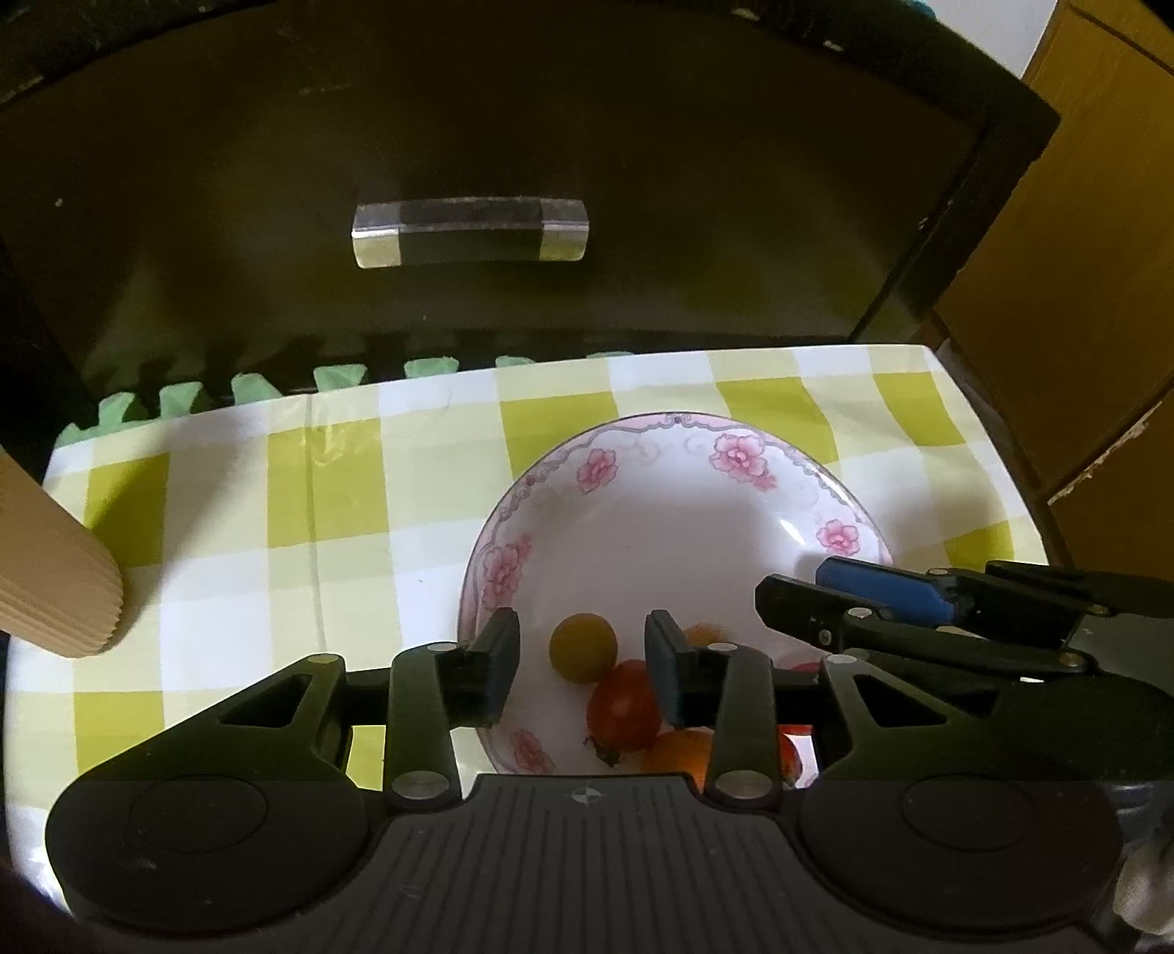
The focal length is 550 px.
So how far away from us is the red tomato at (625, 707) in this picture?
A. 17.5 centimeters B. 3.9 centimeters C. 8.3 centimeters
A
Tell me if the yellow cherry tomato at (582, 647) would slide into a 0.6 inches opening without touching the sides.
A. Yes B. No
B
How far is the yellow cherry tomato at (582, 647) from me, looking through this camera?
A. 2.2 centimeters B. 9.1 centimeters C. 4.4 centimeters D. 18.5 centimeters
D
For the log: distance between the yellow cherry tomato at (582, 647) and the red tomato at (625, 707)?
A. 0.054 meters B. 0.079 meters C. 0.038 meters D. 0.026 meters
D
